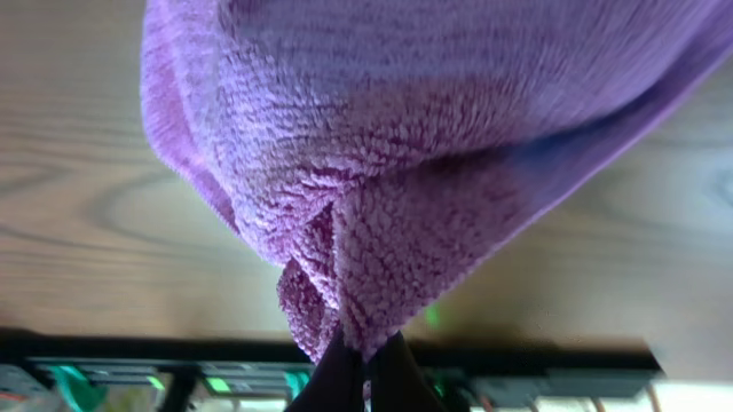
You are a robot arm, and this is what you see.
Is the point at [84, 245] or is the point at [134, 163] the farther one from the camera?
Between the point at [84, 245] and the point at [134, 163], the object deeper in the scene is the point at [84, 245].

how far the point at [55, 228] from the point at [266, 278]
[m]
A string stretched from the point at [55, 228] to the point at [266, 278] would measure 0.158 m.

I'm trying to tell which is farther from the camera, the point at [365, 351] or the point at [55, 228].
In terms of distance to the camera, between the point at [365, 351] and the point at [55, 228] the larger belongs to the point at [55, 228].

how far away is the point at [630, 157] from the camera in this shot
[m]
Measured from the camera, the point at [630, 157] is 0.215 m away.

how far is the point at [617, 235] from the point at [365, 351] in real life
[m]
The distance of the point at [365, 351] from the point at [617, 235] is about 0.253 m.

Length of the straight line joining the point at [134, 163] and the point at [630, 157]? [m]
The actual distance between the point at [134, 163] and the point at [630, 157] is close to 0.301 m.

Tell me the distance from the camera to the point at [617, 235]. [m]
Looking through the camera, the point at [617, 235] is about 0.254 m away.

